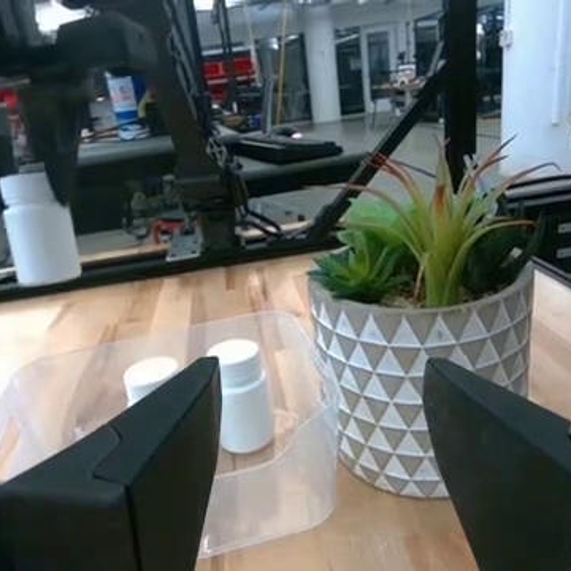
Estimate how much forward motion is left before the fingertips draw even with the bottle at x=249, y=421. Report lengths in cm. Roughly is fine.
22 cm
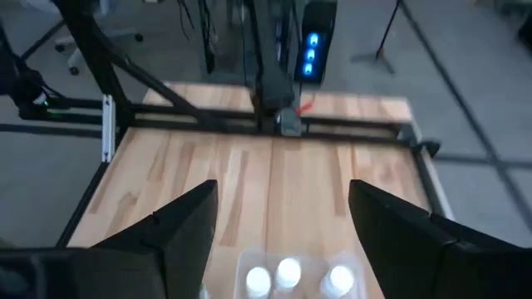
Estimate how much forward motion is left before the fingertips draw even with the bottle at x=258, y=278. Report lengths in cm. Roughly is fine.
22 cm
